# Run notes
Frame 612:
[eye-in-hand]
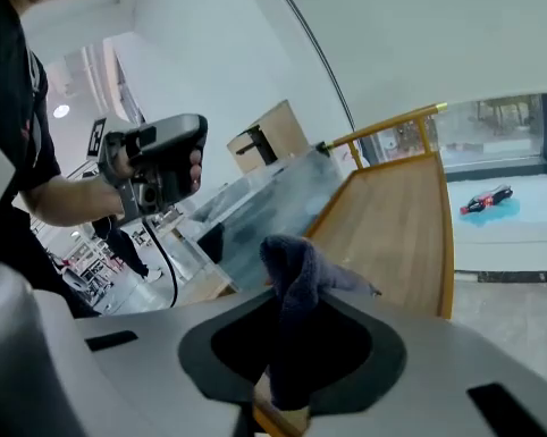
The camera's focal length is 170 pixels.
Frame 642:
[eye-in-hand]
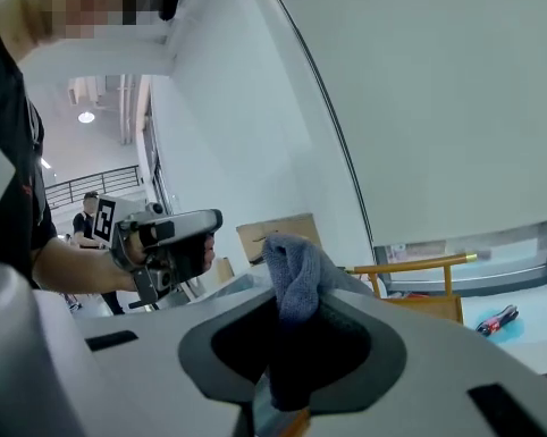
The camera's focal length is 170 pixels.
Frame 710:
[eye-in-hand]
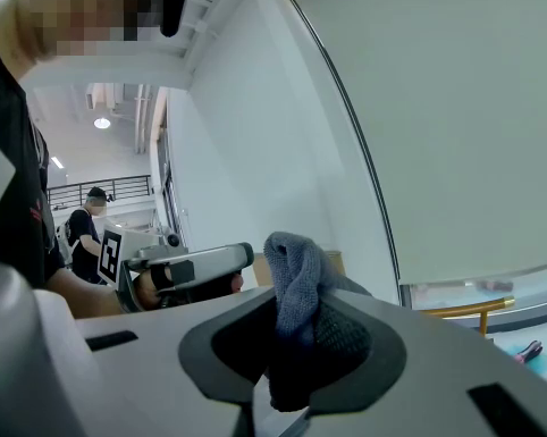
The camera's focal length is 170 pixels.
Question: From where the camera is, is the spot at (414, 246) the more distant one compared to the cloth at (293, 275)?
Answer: yep

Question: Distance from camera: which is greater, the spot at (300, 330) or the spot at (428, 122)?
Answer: spot at (428, 122)

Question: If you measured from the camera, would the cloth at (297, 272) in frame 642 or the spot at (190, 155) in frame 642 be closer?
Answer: cloth at (297, 272) in frame 642

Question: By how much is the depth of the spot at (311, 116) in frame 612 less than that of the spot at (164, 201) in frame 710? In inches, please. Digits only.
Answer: 203.4

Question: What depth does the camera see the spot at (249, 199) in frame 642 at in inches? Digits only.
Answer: 35.7

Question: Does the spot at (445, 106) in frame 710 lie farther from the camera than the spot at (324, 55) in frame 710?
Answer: nope

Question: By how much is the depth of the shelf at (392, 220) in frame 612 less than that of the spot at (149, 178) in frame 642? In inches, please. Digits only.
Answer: 204.8

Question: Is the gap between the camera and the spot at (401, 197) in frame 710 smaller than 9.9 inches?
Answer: nope

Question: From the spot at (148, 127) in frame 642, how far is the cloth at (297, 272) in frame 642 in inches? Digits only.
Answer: 256.7

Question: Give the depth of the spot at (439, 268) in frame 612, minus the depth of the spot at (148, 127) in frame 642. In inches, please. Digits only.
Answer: -167.6

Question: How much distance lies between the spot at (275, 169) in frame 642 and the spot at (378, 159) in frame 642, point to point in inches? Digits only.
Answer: 17.1

